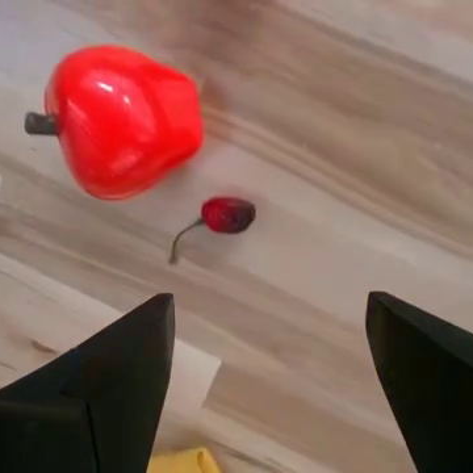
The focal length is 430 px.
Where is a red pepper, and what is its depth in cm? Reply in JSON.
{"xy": [124, 121], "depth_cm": 15.0}
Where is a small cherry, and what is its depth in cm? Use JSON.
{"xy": [227, 213], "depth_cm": 18.4}
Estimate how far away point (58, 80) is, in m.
0.151
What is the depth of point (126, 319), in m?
0.088
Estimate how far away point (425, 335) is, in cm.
7.9
